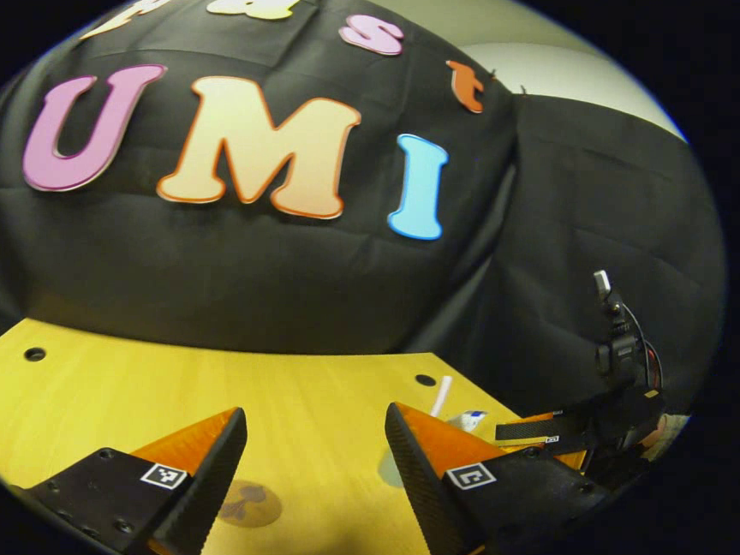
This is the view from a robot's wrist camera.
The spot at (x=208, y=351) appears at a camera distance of forty-four centimetres.
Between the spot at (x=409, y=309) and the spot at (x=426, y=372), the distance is eighteen centimetres.
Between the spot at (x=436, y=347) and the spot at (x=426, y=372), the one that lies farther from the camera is the spot at (x=436, y=347).
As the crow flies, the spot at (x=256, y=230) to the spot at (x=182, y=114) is twenty-nine centimetres.
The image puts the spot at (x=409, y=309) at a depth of sixty-seven centimetres.
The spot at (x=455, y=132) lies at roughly sixty-four centimetres from the camera.
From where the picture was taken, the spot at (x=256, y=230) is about forty-four centimetres away.
